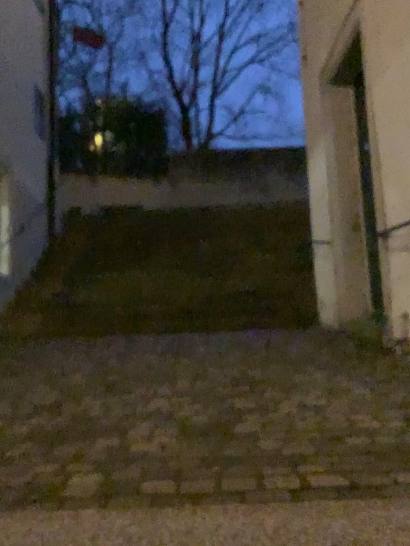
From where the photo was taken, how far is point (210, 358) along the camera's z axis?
13.5ft

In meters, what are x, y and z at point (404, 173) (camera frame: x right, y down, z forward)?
(1.22, -0.60, 4.20)

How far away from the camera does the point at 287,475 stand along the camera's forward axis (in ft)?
5.82

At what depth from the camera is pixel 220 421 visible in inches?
97.3

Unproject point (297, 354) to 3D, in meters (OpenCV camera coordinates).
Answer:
(0.55, 0.49, 4.14)

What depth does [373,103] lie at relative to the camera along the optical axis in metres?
4.58

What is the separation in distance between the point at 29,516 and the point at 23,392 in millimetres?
1742

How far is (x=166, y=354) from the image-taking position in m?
4.31

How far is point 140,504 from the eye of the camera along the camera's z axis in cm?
158

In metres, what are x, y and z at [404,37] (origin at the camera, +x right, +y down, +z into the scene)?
(1.17, -1.38, 4.01)

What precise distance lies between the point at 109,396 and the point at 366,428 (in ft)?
4.03

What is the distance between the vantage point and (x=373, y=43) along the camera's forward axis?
14.6 feet

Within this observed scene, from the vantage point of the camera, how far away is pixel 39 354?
14.8ft

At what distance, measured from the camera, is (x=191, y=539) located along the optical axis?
1.35 metres
